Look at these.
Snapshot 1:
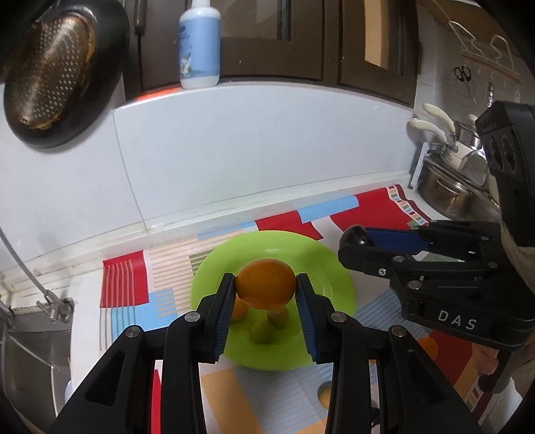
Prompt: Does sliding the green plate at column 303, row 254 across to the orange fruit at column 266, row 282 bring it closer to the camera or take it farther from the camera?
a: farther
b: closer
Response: b

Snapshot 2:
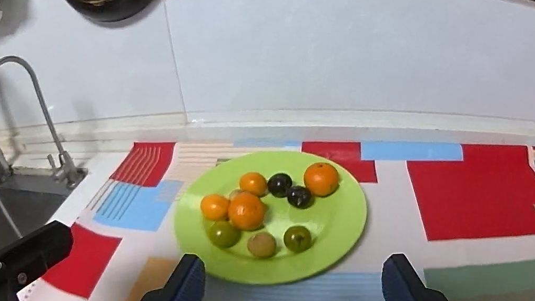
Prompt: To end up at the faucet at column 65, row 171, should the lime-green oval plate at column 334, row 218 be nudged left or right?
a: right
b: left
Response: b

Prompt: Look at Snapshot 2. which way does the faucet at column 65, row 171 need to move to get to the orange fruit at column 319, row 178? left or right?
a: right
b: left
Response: a

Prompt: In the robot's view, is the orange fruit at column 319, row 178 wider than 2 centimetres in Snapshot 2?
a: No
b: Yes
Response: b

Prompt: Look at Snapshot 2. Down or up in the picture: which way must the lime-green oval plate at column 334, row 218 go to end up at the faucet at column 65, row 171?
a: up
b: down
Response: a

